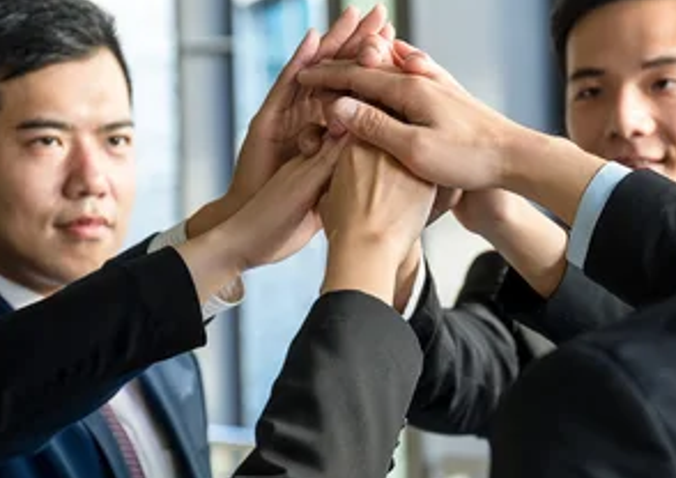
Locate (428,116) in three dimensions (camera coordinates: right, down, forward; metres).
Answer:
(0.09, -0.12, 1.61)

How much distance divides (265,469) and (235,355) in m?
6.60

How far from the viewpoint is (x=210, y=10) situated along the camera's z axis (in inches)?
316

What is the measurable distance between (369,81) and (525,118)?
10.6ft

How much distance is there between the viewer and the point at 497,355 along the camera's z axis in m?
1.97

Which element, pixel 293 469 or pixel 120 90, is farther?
pixel 120 90

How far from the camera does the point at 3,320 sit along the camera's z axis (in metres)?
1.69

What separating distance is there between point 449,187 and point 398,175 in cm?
8

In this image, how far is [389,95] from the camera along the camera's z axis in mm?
1659

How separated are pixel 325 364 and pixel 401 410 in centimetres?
8

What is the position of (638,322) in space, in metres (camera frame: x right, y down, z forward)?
(0.19, 0.05, 1.01)

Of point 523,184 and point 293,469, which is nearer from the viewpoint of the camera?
point 293,469

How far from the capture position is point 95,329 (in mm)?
1588

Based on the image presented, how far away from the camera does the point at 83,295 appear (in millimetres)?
1613

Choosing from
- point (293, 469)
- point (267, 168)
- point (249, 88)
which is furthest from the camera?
point (249, 88)

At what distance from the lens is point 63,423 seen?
1.66 metres

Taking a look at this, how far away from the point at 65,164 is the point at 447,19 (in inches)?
109

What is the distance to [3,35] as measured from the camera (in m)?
2.16

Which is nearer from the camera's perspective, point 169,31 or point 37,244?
point 37,244

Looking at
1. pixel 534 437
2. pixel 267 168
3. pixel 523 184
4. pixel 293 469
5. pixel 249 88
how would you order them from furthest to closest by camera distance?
pixel 249 88
pixel 267 168
pixel 523 184
pixel 293 469
pixel 534 437

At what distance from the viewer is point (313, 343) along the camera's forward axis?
4.21 ft

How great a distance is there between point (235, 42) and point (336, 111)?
645cm

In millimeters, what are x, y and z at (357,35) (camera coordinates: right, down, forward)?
(21, -224, 1791)
